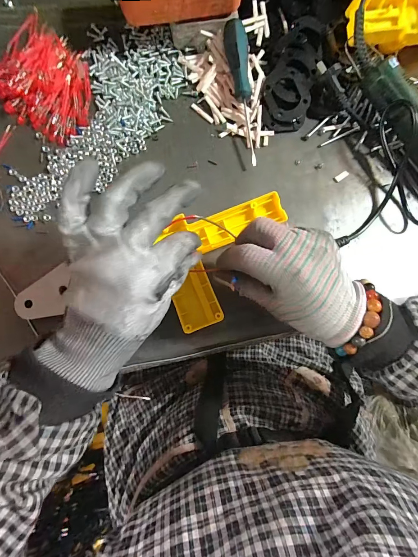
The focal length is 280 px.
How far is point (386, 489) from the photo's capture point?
0.606 feet

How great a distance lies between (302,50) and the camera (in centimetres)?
33.7

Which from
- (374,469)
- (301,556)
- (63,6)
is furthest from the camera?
(63,6)

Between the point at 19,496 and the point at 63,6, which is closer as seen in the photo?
the point at 19,496

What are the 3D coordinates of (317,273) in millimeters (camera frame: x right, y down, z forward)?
(77, -3, 200)

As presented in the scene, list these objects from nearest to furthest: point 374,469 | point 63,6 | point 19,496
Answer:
point 19,496, point 374,469, point 63,6

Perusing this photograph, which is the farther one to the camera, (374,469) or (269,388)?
(269,388)

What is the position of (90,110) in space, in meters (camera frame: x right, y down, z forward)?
(-0.132, -0.187, 0.316)

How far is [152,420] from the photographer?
1.314ft

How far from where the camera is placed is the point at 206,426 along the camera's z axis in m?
0.322

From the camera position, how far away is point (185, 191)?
0.672ft

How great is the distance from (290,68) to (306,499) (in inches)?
16.52

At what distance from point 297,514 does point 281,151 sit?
0.343 m

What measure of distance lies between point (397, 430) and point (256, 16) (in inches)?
37.73

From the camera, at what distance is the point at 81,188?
0.189 meters

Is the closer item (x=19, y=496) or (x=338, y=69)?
(x=19, y=496)

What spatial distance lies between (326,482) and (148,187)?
0.771 ft

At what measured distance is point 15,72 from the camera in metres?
0.302

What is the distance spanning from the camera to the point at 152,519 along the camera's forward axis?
19.1 centimetres

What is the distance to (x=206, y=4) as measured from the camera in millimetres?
298

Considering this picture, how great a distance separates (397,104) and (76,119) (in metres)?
0.358

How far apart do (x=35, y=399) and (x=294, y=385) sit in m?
0.338

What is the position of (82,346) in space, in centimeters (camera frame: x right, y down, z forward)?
(-8.8, 4.7, 19.6)
